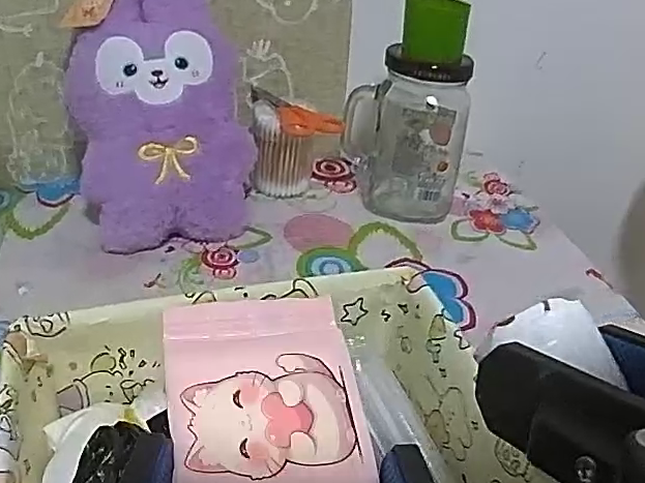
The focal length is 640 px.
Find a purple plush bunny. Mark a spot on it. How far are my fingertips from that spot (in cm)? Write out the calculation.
Where the fingertips would meet: at (272, 456), depth ≈ 13.1 cm
Purple plush bunny: at (148, 79), depth ≈ 45.1 cm
Forward = object depth - fingertip depth = 45.1 - 13.1 = 32.0 cm
Right of the fingertips ≈ -9.3 cm
Down from the fingertips ≈ -19.3 cm
Total distance = √(forward² + right² + down²) = √(32.0² + (-9.3)² + (-19.3)²) = 38.5 cm
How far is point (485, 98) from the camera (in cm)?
63.4
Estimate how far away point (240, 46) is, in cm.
54.8
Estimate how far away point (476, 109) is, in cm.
64.1
